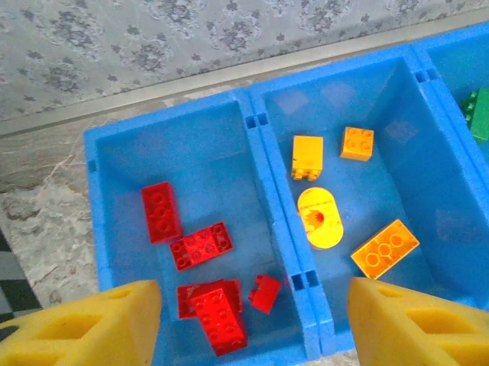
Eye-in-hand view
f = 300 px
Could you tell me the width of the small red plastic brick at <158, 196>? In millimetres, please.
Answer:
35 millimetres
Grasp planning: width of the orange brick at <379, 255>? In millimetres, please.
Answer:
33 millimetres
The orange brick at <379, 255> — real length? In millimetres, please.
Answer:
63 millimetres
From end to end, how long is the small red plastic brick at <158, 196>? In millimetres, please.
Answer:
66 millimetres
